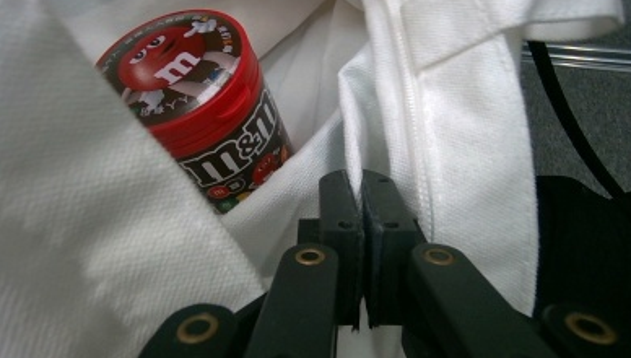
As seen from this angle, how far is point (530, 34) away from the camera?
115 mm

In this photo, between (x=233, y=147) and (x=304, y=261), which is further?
(x=233, y=147)

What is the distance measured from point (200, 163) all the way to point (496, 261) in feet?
0.34

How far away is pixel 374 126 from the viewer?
0.399 ft

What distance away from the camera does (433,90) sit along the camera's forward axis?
10.9cm

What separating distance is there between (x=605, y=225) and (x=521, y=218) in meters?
0.23

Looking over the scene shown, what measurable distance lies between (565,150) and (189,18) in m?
0.95

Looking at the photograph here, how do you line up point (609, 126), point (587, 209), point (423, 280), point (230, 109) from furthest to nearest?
1. point (609, 126)
2. point (587, 209)
3. point (230, 109)
4. point (423, 280)

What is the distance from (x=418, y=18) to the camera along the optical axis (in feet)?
0.38

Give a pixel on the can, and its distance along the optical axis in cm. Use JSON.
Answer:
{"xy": [208, 114], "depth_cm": 12.0}

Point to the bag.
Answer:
(62, 230)

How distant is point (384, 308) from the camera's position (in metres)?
0.08

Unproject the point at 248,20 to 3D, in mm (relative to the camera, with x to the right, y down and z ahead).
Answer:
(-40, -95, 211)

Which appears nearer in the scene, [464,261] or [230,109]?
[464,261]

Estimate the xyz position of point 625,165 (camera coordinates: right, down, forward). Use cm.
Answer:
(71.3, -3.2, 80.1)

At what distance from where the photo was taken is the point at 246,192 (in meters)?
0.16

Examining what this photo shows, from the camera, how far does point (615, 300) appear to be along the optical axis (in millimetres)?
230

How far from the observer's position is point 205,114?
11.9 cm

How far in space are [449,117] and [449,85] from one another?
0.44 inches
